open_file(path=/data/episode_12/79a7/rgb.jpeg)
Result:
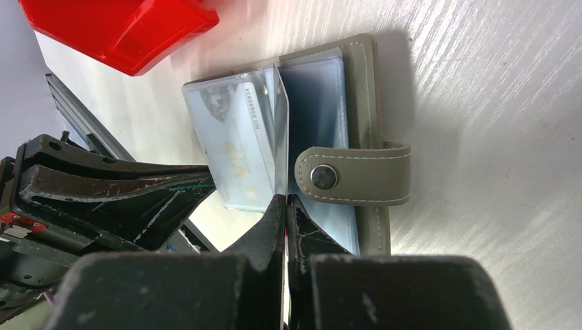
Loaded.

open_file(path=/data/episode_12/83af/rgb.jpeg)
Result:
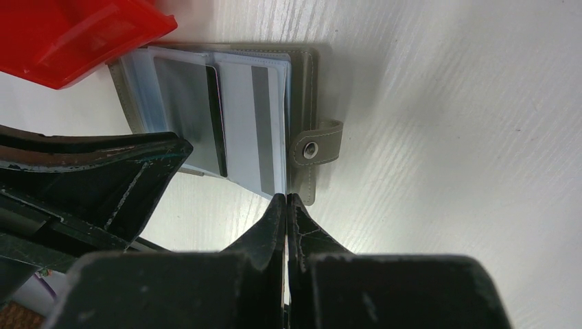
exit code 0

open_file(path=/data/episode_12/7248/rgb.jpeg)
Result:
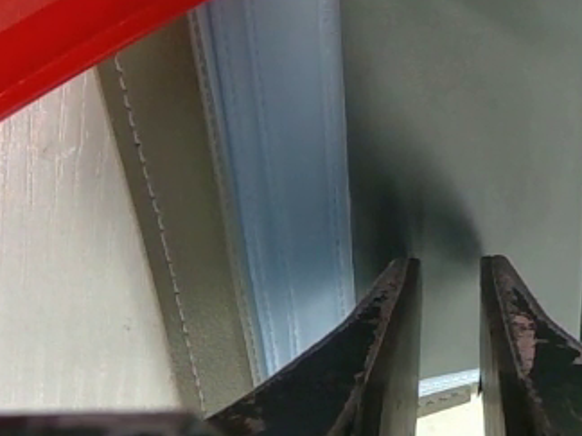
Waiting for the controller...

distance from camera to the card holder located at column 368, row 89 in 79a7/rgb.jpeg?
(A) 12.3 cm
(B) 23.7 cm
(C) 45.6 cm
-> A
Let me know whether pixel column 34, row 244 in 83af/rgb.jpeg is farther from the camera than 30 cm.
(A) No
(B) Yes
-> A
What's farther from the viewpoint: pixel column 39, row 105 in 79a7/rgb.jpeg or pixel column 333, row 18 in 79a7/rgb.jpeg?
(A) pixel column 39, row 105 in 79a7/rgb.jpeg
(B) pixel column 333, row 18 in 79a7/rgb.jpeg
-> A
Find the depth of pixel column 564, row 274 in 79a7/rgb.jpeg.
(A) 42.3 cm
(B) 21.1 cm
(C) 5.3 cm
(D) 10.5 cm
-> D
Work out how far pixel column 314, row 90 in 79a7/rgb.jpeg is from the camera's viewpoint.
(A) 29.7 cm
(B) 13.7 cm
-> B
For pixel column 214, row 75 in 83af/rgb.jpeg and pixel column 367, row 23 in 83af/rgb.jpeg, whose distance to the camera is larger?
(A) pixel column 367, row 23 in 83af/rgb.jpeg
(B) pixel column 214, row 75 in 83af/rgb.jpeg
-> B
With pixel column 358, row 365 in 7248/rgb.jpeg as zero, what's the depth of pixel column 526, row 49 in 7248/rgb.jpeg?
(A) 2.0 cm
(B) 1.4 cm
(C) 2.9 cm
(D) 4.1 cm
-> D
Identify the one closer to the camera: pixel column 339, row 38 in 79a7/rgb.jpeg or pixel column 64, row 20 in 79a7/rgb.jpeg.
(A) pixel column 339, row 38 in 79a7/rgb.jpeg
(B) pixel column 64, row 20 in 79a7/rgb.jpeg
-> A
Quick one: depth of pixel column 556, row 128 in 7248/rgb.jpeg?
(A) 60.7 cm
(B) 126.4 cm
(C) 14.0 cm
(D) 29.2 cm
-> C
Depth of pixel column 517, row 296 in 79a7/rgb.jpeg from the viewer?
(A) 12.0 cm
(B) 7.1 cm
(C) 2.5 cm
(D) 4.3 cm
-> A
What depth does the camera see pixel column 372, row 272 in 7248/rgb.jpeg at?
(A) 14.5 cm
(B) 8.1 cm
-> A
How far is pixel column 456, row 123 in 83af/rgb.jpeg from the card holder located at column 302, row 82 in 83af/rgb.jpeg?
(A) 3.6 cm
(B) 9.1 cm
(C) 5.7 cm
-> B
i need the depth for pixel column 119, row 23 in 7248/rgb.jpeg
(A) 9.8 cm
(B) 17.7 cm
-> A
